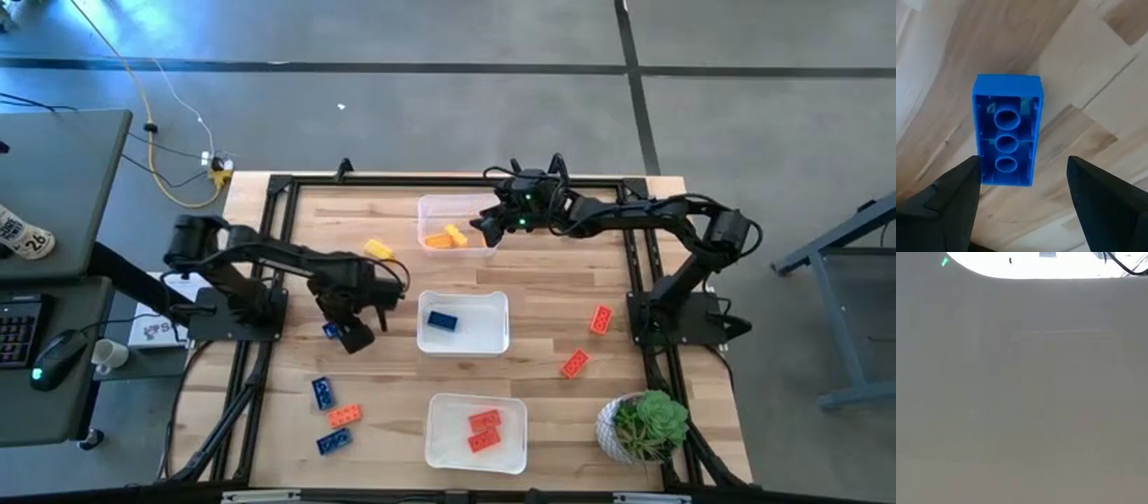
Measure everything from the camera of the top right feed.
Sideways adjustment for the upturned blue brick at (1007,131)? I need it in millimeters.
left 10 mm
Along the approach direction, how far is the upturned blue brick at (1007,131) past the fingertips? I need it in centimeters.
1.2 cm
